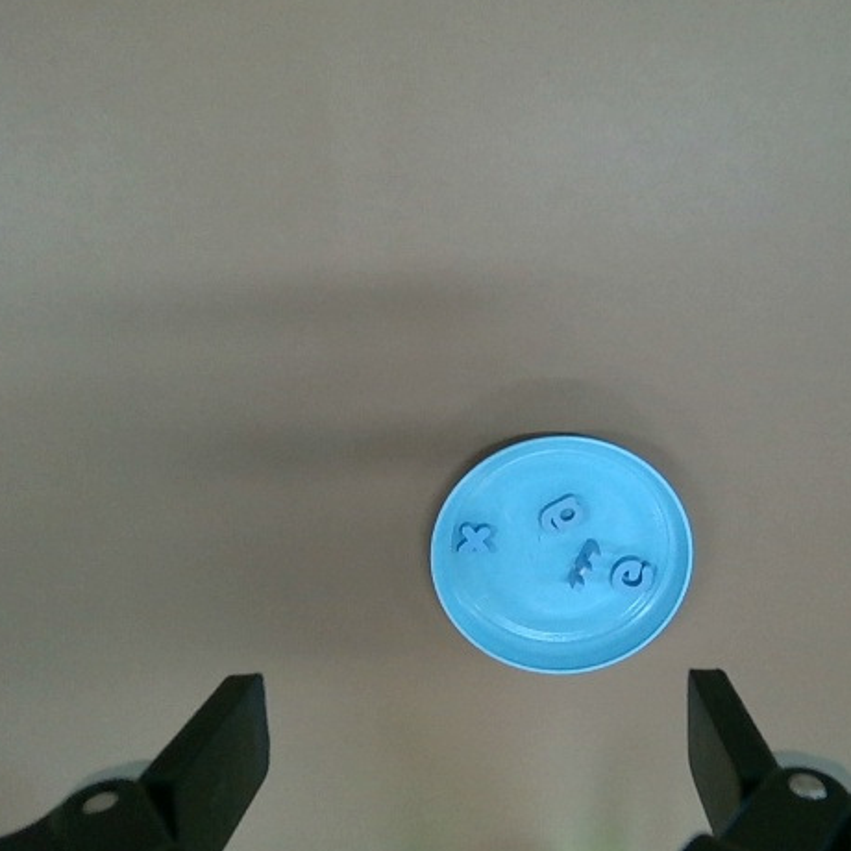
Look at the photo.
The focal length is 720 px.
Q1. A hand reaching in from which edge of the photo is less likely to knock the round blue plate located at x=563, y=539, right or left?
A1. left

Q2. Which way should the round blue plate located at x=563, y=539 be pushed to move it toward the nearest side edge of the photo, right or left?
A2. right

